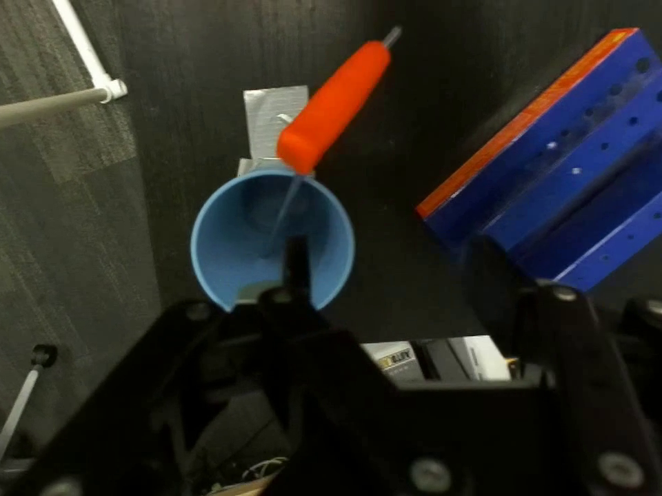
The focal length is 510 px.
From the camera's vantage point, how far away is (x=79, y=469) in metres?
0.072

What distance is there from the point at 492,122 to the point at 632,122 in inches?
3.13

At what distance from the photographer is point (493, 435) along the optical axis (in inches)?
3.30

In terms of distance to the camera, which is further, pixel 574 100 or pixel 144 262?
pixel 144 262

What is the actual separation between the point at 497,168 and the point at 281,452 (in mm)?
1397

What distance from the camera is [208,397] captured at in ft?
0.375

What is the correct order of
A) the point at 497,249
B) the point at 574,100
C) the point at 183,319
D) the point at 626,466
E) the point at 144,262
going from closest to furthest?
the point at 626,466, the point at 183,319, the point at 497,249, the point at 574,100, the point at 144,262

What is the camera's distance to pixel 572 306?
119 millimetres

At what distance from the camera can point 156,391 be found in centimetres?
8.8

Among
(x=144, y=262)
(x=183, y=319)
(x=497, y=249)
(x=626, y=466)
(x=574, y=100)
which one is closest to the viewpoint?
(x=626, y=466)

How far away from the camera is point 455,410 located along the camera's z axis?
0.090 meters

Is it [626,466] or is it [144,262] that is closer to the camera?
[626,466]

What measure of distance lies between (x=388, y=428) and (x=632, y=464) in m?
0.032

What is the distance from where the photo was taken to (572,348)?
0.319ft

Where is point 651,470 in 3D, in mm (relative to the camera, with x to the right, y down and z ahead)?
(43, 30, 70)

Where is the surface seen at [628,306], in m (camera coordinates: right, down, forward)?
(0.071, 0.014, 0.125)

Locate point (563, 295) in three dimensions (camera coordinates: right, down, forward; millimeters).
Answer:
(56, 11, 126)

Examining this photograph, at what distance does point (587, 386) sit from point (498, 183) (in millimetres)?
267

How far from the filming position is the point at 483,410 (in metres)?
0.090

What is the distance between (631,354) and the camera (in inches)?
4.65

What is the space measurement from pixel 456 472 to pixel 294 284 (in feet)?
0.230

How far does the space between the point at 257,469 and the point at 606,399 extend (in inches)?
63.99

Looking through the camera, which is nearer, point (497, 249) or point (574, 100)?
point (497, 249)
